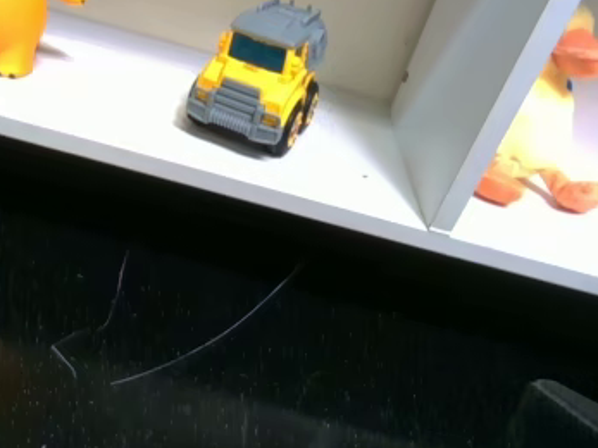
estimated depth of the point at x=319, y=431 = 0.288 m.
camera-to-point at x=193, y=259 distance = 0.373 m.
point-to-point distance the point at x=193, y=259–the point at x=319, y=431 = 0.144 m.
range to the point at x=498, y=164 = 0.380 m.
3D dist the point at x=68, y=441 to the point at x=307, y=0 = 0.356 m.
